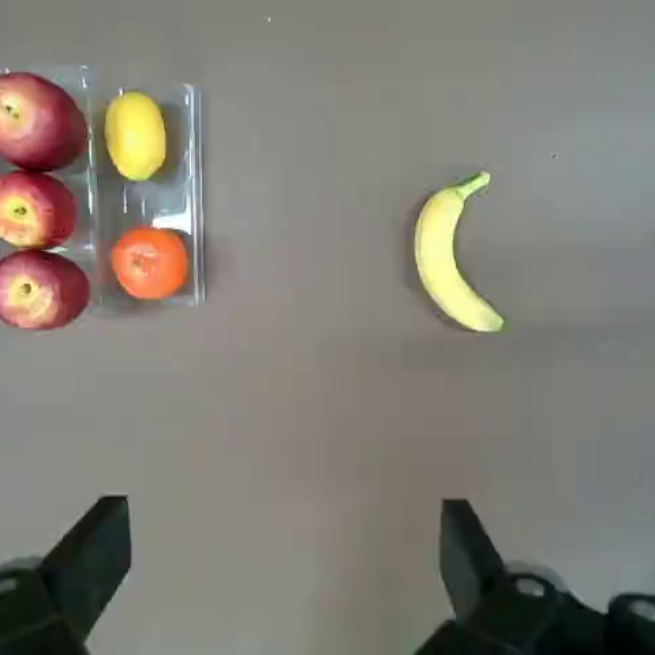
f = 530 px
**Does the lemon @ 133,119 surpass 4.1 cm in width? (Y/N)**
Y

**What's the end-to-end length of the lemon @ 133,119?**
It's about 8.1 cm long.

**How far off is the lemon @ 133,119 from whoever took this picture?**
49.1 cm from the camera.

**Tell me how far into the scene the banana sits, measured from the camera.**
Close to 57.2 cm.

